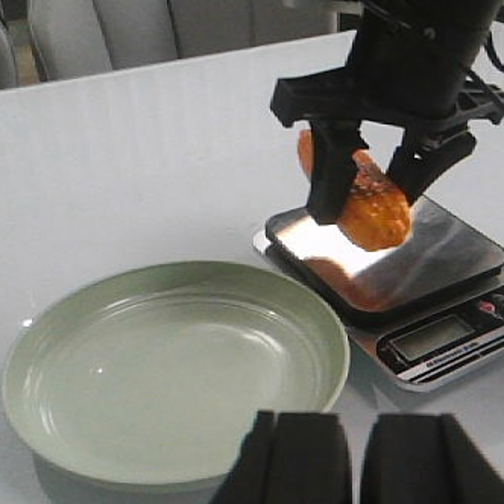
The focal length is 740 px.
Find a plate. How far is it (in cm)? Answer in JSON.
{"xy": [138, 381], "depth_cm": 45.0}
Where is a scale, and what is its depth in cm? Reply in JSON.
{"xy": [436, 305], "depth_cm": 49.7}
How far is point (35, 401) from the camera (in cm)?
42.2
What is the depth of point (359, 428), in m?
0.438
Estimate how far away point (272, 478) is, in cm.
9.4
